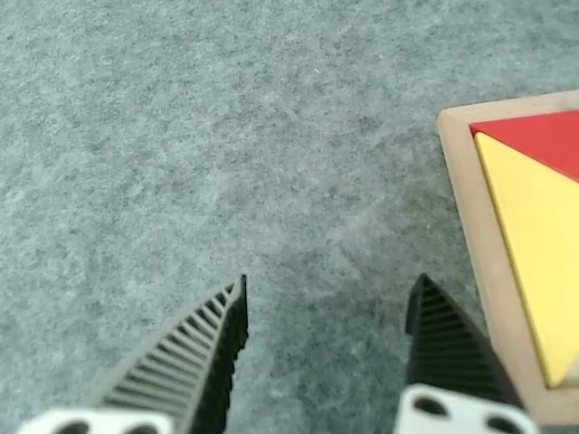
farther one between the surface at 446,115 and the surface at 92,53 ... The surface at 92,53
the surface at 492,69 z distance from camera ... 0.188 metres
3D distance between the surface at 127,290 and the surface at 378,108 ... 0.137 metres
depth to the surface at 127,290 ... 0.170 metres
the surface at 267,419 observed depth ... 0.141 metres
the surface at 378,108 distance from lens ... 0.189 metres
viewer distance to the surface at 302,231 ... 0.168 metres
